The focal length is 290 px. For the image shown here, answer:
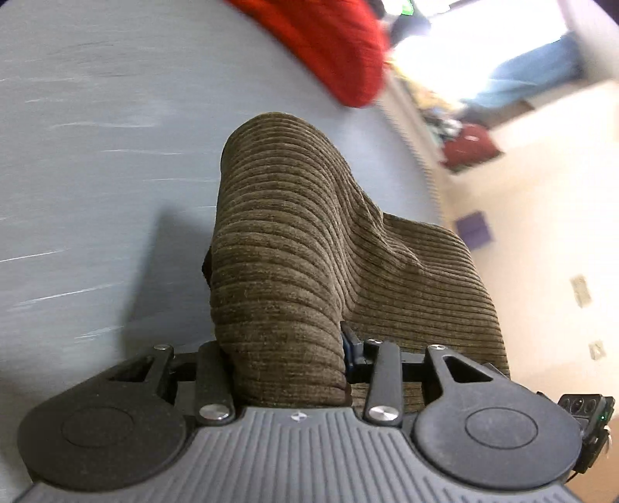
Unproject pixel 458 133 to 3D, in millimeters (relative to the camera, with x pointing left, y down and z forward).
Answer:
(-1002, -806, 1542)

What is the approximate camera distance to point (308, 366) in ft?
0.27

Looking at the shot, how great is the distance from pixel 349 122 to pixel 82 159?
2.398 ft

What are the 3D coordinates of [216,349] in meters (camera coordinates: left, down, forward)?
(0.031, 0.033, 0.095)

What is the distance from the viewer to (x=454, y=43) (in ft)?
4.48

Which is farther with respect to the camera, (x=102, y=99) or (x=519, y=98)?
(x=519, y=98)

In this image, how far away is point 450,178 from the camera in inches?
67.13

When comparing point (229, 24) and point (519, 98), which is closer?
point (229, 24)

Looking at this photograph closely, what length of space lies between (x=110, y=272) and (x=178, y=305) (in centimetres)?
6.7

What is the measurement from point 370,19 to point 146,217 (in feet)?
2.34

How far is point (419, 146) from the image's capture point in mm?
1470

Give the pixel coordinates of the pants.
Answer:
(294, 251)

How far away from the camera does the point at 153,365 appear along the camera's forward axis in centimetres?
7.9

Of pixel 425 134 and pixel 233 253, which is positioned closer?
pixel 233 253

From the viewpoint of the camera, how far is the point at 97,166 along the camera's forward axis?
199mm

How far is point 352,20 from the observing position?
503mm

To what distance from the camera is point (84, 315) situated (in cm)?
16.5

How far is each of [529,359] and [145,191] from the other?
1.86 m
